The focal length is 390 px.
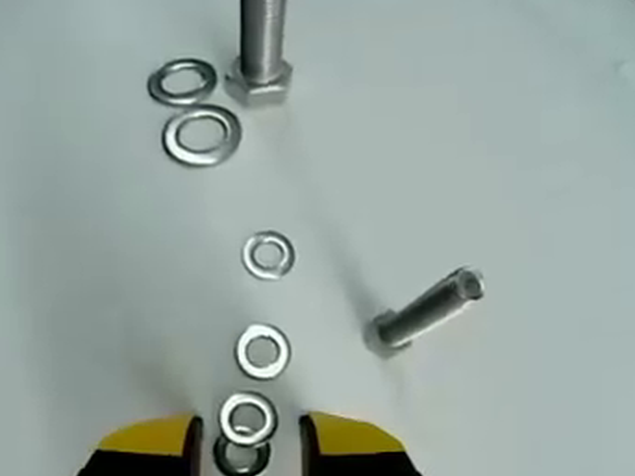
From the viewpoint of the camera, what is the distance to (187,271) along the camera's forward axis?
0.463 feet

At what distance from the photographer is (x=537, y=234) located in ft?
0.584

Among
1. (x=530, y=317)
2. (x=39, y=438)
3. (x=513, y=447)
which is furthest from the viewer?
(x=530, y=317)

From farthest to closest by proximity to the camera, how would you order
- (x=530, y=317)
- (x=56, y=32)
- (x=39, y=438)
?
(x=56, y=32)
(x=530, y=317)
(x=39, y=438)

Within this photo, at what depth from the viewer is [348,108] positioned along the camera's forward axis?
19.0 cm

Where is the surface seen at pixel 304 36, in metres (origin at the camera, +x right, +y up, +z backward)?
(-0.003, 0.120, -0.213)

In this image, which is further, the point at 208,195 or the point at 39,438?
the point at 208,195

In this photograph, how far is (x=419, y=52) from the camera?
0.734ft

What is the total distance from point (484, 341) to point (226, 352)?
10.3 cm

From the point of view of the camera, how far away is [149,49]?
193mm

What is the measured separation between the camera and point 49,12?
20.6cm

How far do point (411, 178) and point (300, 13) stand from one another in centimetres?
13.5

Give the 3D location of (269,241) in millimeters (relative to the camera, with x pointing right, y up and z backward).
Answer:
(-19, -1, -152)

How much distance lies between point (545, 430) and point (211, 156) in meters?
0.192

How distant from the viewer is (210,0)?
0.725ft

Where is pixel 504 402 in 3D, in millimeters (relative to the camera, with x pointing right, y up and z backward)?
(81, -66, -139)

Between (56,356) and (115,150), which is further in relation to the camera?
(115,150)

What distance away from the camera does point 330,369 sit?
13.5 cm

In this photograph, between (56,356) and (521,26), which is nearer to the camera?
(56,356)

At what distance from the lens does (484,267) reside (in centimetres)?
16.4

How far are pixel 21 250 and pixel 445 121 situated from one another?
0.217 metres

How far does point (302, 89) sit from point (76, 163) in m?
0.117

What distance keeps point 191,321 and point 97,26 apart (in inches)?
8.07
